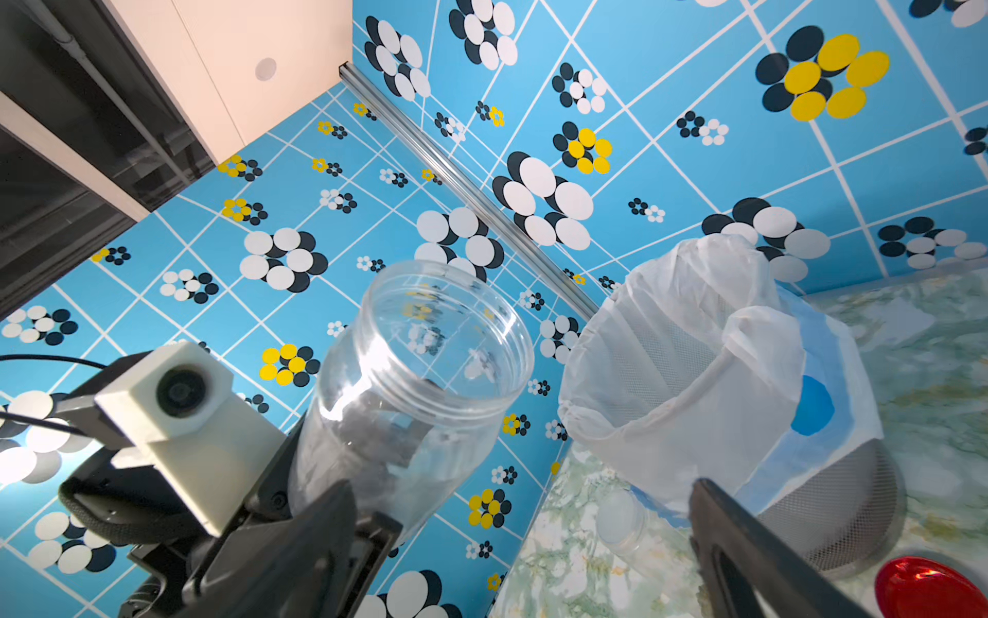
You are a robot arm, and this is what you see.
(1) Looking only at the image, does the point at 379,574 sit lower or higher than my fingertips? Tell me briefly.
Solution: The point at 379,574 is lower in the image.
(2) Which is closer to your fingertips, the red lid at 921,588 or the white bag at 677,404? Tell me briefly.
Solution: Looks like the white bag.
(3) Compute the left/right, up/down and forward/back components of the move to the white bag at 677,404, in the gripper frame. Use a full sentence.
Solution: The gripper should go 11.6 cm right, 8.4 cm down and 13.0 cm forward.
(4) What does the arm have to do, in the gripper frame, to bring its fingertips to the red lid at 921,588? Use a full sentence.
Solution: It's 33.1 cm right, 23.4 cm down and 9.3 cm forward in the gripper's frame.
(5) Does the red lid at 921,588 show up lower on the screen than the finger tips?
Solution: Yes.
